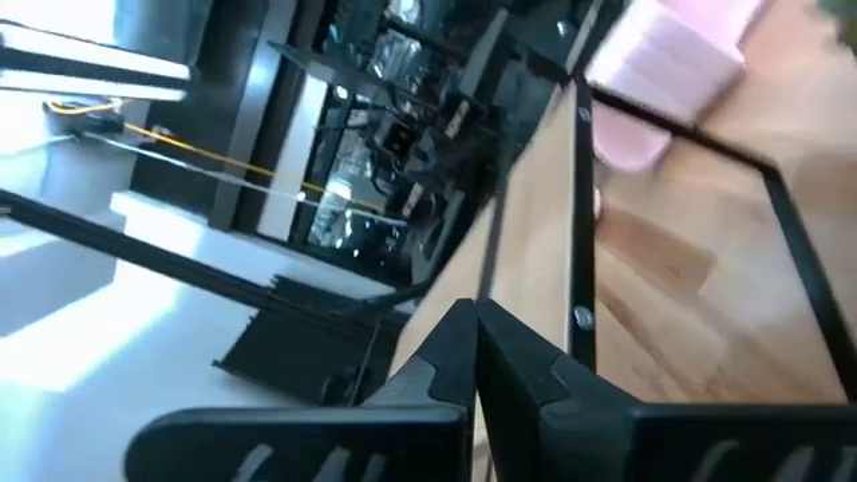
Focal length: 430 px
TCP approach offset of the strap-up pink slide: 11.0 in
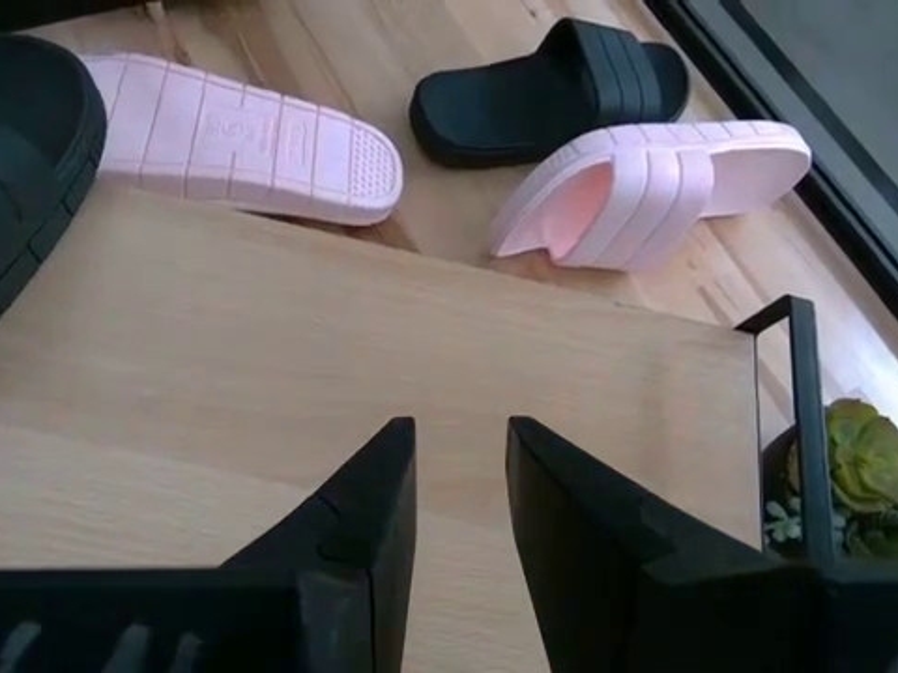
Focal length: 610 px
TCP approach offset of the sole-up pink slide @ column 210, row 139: 11.9 in
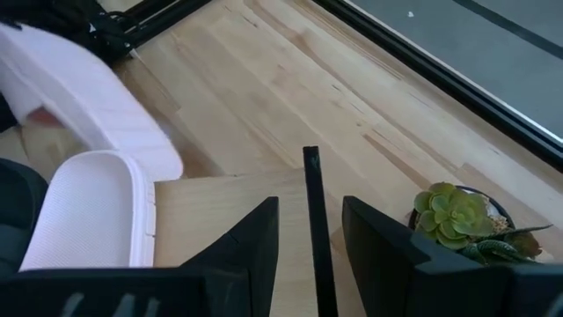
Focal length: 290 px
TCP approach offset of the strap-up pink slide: 2.8 in
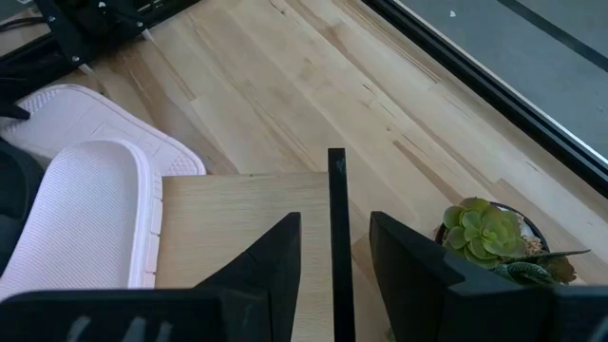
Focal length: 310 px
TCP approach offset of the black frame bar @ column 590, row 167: 9.7 in
